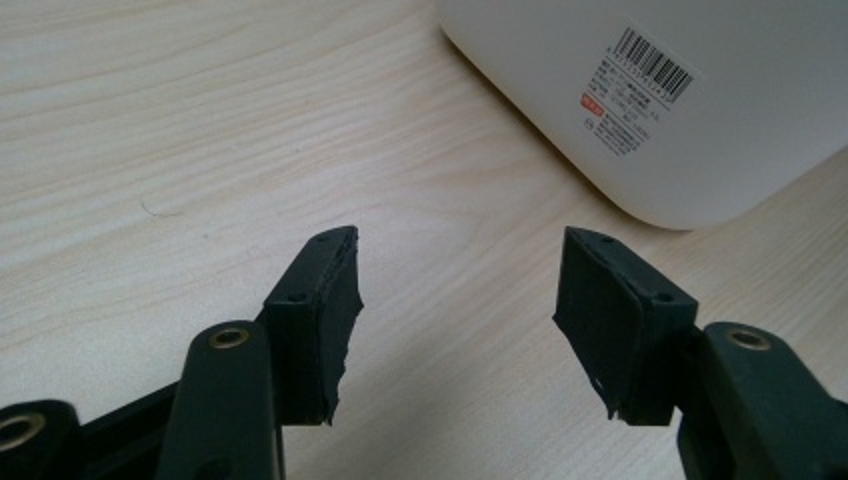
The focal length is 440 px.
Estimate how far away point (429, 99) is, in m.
0.19
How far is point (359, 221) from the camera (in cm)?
15.6
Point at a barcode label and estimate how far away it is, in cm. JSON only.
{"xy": [635, 49], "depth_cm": 12.5}
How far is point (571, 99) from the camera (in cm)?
15.3
